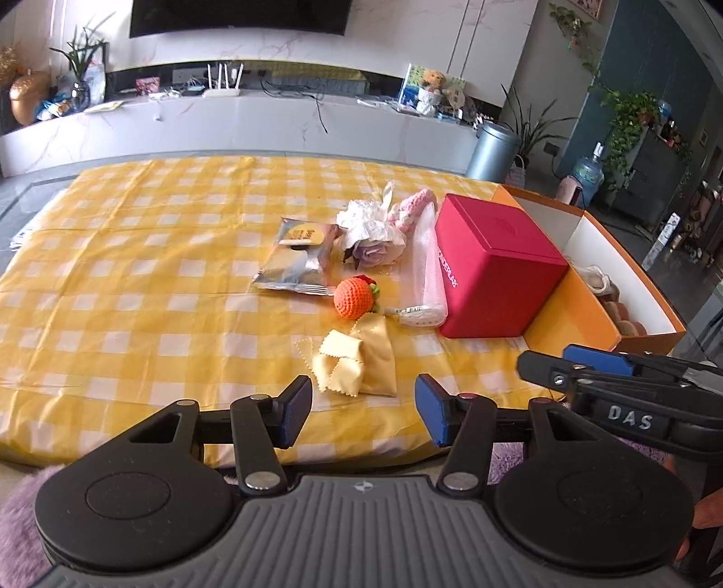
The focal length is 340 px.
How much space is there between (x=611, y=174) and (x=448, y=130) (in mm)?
1696

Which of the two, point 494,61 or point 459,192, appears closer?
point 459,192

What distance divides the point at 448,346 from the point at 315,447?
0.176 meters

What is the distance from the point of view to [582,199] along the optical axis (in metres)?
1.992

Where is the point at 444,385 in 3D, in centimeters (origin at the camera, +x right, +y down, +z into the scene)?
(7.7, 7.8, 30.8)

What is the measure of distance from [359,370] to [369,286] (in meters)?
0.098

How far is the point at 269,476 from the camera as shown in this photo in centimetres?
6.1

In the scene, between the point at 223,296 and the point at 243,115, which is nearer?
the point at 223,296

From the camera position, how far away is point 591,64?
5.276 ft

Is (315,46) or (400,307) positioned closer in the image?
(400,307)

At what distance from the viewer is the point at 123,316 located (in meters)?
0.277

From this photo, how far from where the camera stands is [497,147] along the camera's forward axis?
163.5cm

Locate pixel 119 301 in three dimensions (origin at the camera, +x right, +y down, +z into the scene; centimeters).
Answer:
(-25.8, -0.1, 28.8)

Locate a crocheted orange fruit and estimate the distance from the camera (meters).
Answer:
[355,298], 0.323 meters

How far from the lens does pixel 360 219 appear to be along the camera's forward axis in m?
0.414

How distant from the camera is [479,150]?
1720mm

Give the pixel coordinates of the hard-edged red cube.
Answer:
[492,281]

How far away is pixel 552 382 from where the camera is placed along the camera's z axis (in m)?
0.162

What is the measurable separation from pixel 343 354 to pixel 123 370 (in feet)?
0.657
